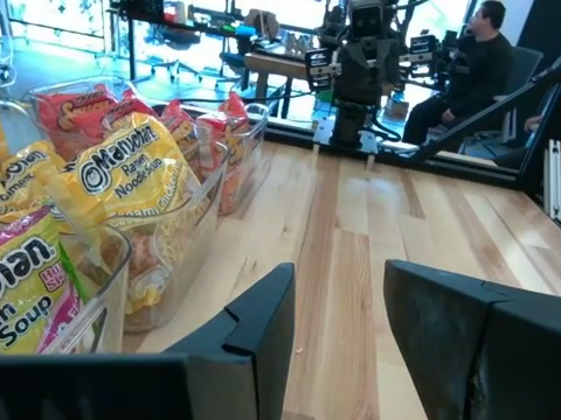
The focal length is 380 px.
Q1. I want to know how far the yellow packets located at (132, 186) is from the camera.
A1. 288 millimeters from the camera.

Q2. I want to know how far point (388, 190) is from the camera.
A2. 617 millimeters from the camera.

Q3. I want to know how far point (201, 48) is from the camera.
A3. 4357 millimeters from the camera.

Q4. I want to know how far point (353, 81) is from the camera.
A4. 628 millimeters from the camera.

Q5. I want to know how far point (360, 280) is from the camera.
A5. 379 millimeters from the camera.

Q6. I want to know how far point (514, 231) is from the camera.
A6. 545 millimeters from the camera.

